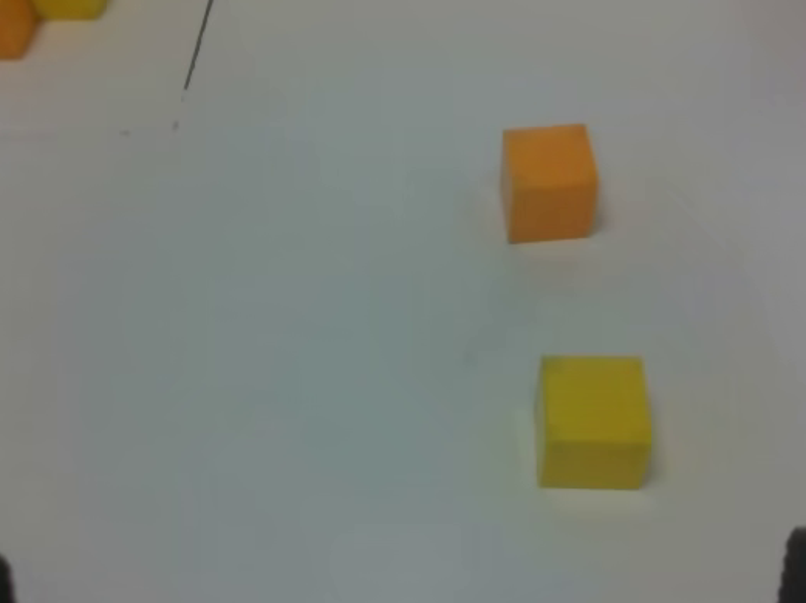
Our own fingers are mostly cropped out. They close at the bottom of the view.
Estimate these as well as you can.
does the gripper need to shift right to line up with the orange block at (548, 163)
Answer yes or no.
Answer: yes
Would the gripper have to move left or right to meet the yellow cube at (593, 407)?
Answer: right
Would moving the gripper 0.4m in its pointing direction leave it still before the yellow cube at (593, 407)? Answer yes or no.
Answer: no
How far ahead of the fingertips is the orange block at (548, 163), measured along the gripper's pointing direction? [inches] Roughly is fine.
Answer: 13in
